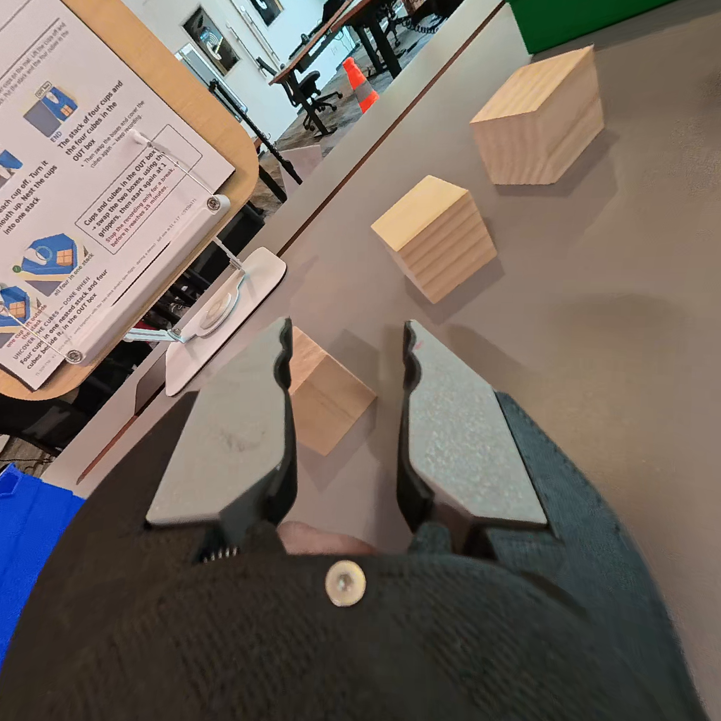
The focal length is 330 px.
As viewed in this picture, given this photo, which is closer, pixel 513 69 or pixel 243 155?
pixel 243 155

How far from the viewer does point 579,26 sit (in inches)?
11.32

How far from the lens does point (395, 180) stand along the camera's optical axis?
1.195 ft

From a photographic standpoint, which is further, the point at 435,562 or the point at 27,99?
the point at 27,99

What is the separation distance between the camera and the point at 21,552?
0.225 meters

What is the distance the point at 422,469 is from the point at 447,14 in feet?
10.726

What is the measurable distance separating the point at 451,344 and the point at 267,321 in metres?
0.232

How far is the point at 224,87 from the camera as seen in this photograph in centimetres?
144.2

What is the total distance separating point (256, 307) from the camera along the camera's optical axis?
405 millimetres

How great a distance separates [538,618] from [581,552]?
0.058 feet

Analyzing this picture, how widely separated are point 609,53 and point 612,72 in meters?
0.033

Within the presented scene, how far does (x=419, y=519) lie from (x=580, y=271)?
16.4 cm

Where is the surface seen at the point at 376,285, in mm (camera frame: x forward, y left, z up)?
(279, -12, 64)

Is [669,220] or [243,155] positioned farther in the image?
[243,155]

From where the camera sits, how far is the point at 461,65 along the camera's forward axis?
0.428 metres

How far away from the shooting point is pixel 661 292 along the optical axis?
0.148 m

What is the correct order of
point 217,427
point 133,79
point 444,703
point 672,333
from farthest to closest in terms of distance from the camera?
1. point 133,79
2. point 672,333
3. point 217,427
4. point 444,703

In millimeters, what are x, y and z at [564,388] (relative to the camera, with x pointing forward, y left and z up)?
(151, -89, -12)

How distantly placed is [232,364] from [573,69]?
0.246m

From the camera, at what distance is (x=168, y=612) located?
0.047m

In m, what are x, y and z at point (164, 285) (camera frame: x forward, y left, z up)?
(0.322, 0.197, 0.076)

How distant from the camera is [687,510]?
0.364 feet

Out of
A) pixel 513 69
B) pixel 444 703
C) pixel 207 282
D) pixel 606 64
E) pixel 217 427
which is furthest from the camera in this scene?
pixel 207 282
